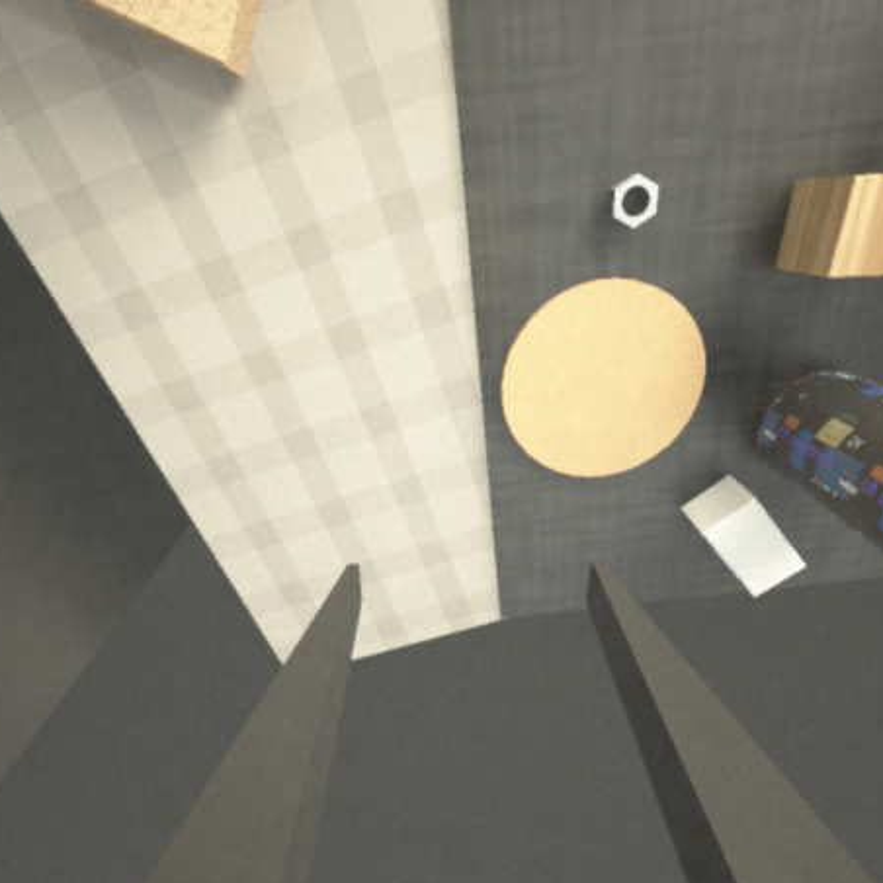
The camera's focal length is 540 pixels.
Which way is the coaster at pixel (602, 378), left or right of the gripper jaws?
Should be right.

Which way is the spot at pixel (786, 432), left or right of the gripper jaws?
Should be right.

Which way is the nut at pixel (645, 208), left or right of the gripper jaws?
Should be right.

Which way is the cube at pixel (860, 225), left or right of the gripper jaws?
Should be right.

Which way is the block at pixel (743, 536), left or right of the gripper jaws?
Should be right.

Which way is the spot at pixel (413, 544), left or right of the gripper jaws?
Should be left.

